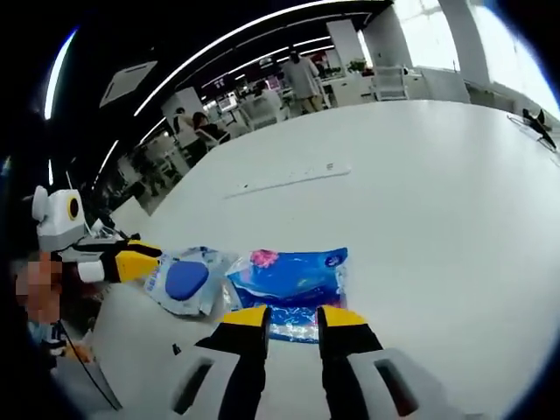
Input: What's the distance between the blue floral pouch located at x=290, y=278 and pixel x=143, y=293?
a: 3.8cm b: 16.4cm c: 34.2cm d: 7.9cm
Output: c: 34.2cm
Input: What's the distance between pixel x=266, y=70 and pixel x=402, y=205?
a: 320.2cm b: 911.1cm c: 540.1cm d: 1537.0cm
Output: a: 320.2cm
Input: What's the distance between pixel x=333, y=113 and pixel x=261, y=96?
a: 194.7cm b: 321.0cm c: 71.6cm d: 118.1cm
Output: a: 194.7cm
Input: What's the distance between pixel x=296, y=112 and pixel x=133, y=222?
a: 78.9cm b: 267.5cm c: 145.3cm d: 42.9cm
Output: b: 267.5cm
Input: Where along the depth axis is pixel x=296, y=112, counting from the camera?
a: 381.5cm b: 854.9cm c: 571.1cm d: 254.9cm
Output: d: 254.9cm
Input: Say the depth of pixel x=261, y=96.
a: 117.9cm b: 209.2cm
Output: b: 209.2cm
